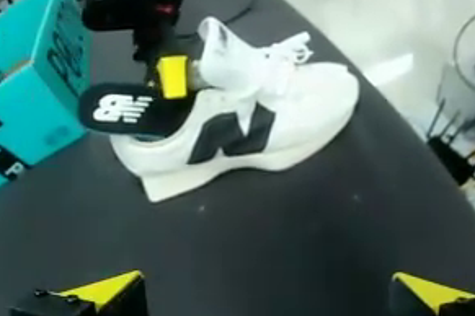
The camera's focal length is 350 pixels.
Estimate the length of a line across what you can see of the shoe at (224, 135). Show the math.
Physical span ≈ 23.4 cm
Edges: (178, 194), (304, 34)
Span in pixels = sqrt((304 - 178)^2 + (194 - 34)^2) = 204 px
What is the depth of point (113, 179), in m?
0.430
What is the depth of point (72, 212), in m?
0.409
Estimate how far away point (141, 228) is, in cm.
38.0
